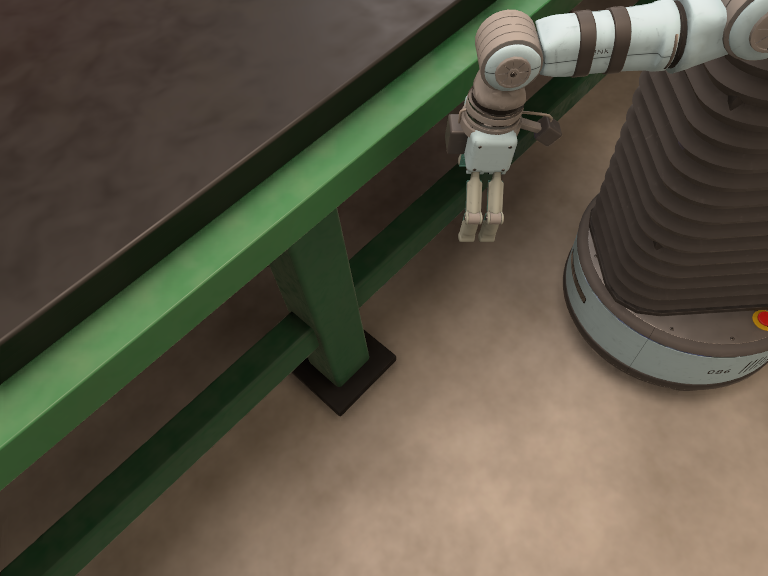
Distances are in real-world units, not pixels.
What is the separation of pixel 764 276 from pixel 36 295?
3.862ft

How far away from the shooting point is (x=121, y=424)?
1.426 m

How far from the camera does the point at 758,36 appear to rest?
21.60 inches

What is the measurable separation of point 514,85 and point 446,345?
3.097 ft

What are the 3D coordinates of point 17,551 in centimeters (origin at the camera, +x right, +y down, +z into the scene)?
(-79.8, 57.4, 128.7)

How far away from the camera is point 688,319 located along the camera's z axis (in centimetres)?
119.9

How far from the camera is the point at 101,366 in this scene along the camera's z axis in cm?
60.8

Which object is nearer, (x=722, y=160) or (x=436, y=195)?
(x=722, y=160)

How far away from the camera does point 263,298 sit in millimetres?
1588

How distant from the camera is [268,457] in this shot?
135.7cm

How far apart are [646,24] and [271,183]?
0.438m

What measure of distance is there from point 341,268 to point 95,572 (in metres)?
0.849

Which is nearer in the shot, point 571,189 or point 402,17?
point 402,17

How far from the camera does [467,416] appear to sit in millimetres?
1375

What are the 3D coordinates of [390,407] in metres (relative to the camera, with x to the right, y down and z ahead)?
(0.015, 0.283, 1.400)

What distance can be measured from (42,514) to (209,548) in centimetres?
40.1

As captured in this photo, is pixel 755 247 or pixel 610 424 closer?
pixel 755 247

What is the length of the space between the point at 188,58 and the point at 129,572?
1.054 m

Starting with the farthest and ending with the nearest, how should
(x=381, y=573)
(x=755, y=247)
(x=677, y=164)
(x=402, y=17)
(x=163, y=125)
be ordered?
(x=381, y=573) > (x=755, y=247) > (x=677, y=164) > (x=402, y=17) > (x=163, y=125)

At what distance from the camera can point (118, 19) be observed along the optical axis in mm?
846

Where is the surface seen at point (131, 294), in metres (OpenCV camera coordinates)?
(-0.278, 0.007, 0.651)

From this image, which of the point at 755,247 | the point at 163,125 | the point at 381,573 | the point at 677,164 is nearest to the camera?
the point at 163,125

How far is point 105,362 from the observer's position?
609 millimetres
